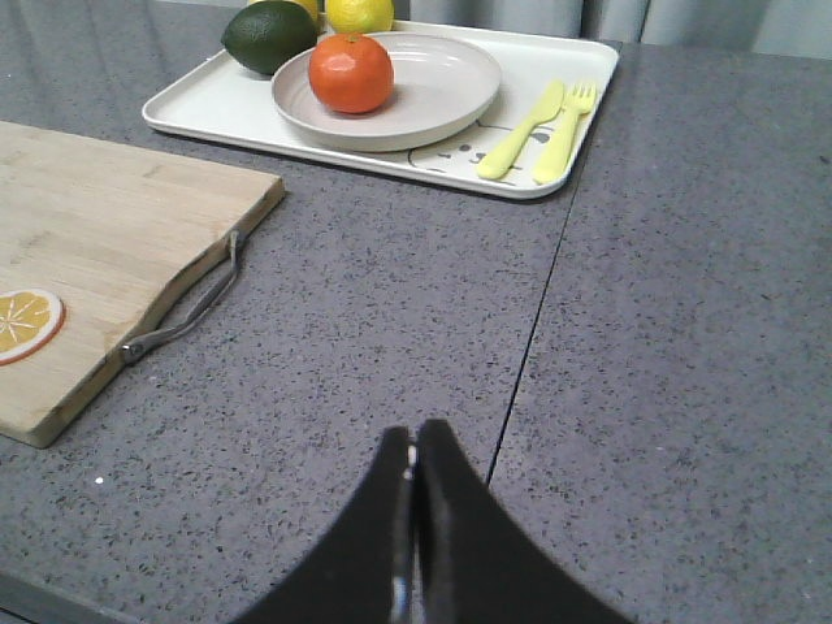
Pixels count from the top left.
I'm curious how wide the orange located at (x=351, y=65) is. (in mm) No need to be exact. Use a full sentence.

For the orange located at (x=351, y=65), the width is 69 mm.

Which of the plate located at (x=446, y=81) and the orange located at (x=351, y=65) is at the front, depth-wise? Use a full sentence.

Of the orange located at (x=351, y=65) and the plate located at (x=446, y=81), the one nearer the lens is the orange.

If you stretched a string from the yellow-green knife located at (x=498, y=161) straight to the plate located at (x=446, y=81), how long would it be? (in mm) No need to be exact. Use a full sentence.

Measured in 3D, the distance from the yellow-green knife located at (x=498, y=161) to the plate located at (x=446, y=81) is 153 mm.

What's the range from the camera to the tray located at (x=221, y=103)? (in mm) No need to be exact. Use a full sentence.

The estimated depth of the tray located at (x=221, y=103) from the camera is 587 mm.

